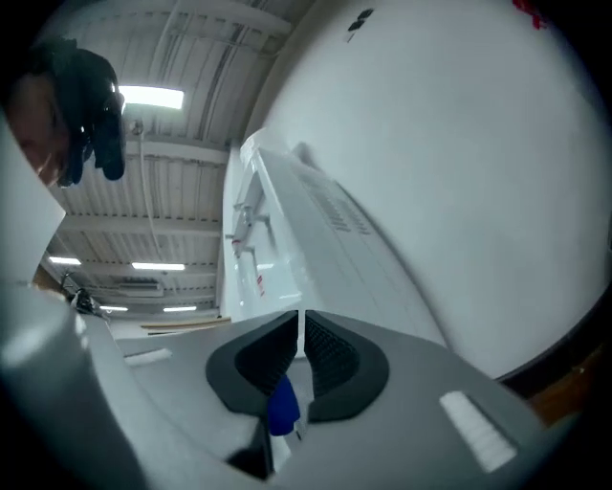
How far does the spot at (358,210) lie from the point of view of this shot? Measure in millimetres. 393 millimetres
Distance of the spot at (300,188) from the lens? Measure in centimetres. 28.1 centimetres
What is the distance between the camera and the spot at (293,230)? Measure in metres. 0.177 metres
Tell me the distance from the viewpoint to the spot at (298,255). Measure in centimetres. 15.9 centimetres
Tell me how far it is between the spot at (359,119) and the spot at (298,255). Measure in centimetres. 54.1 centimetres
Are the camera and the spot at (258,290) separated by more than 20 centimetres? yes
